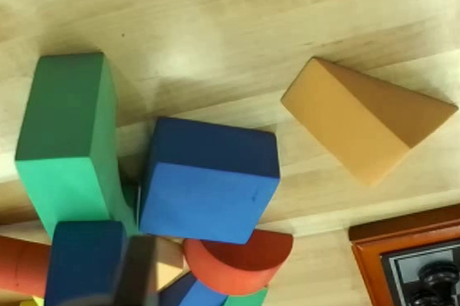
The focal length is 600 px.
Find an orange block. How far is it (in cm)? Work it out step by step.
Position in the image: (363, 115)
Edges: (323, 60), (411, 148)
Size in pixels = sqrt((411 - 323)**2 + (148 - 60)**2) = 124 px
Actual size ~ 6.7 cm
Distance = focal length * actual size / size in pixels = 600 * 6.7 / 124 = 32.4 cm
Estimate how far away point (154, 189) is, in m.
0.361
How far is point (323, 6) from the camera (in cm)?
30.4
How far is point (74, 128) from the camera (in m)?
0.290
